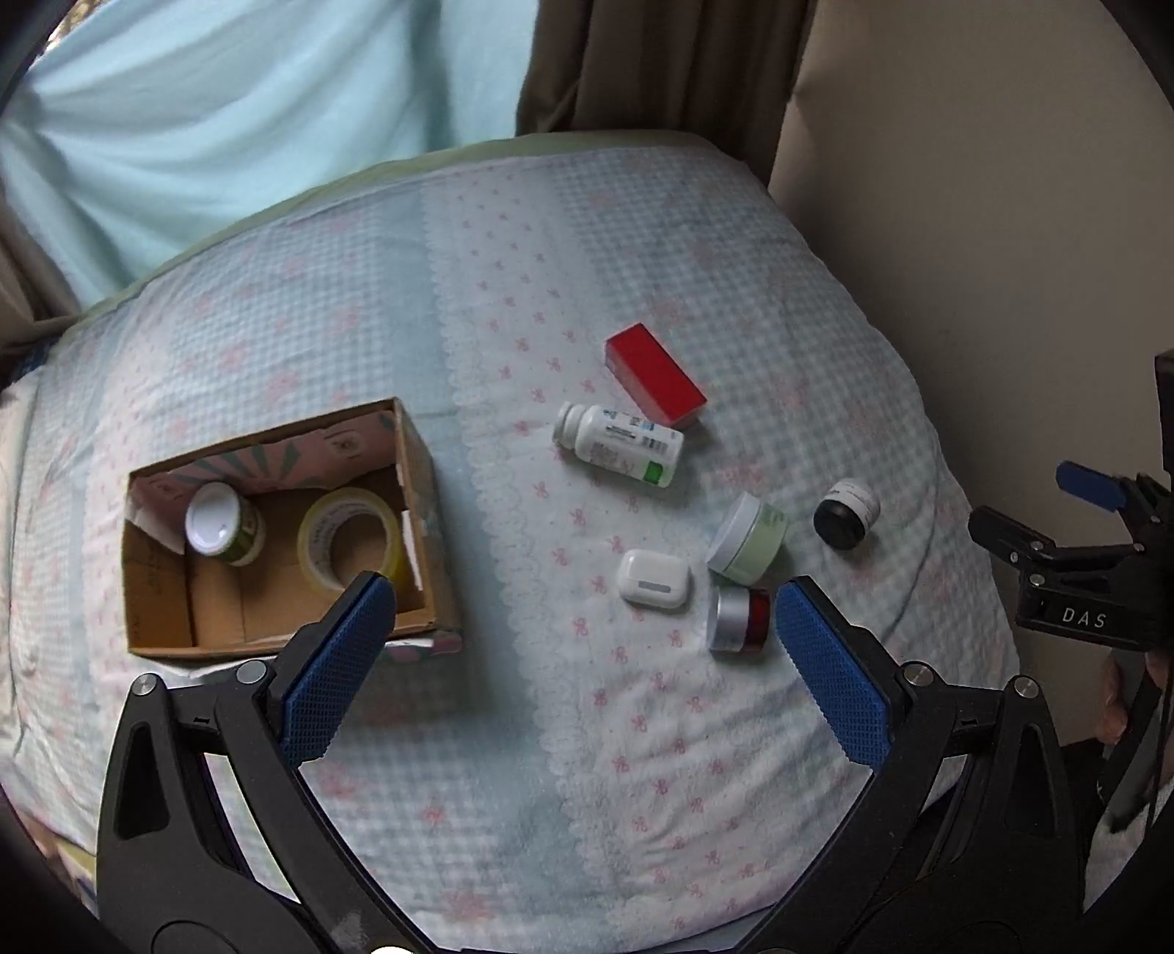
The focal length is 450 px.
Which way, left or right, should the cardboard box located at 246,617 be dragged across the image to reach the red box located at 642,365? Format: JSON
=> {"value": "right"}
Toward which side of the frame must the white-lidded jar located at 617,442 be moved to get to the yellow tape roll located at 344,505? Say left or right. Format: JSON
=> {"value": "left"}
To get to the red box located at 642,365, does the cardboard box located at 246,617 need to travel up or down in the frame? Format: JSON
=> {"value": "up"}
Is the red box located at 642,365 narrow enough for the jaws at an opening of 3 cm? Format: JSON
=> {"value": false}
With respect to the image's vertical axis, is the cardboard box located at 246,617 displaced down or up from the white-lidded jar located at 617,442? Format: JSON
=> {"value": "down"}
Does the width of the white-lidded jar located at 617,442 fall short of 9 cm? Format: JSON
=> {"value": true}
